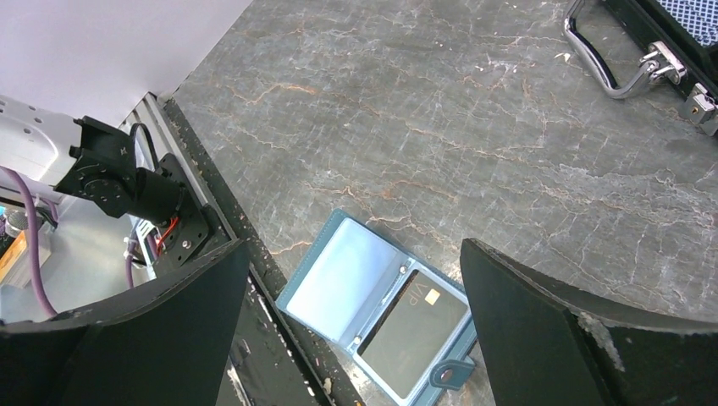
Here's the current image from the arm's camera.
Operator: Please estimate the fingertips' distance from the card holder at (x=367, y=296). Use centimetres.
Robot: 17.2 centimetres, roughly.
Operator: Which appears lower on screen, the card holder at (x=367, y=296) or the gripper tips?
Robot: The card holder at (x=367, y=296) is lower in the 2D image.
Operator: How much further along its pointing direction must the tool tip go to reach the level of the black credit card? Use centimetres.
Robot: About 3.2 centimetres.
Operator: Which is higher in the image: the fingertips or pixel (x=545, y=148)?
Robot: In the image, pixel (x=545, y=148) appears higher than the fingertips.
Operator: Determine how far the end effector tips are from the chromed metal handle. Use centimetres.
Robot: 25.1 centimetres away.
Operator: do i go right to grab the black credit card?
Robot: Yes.
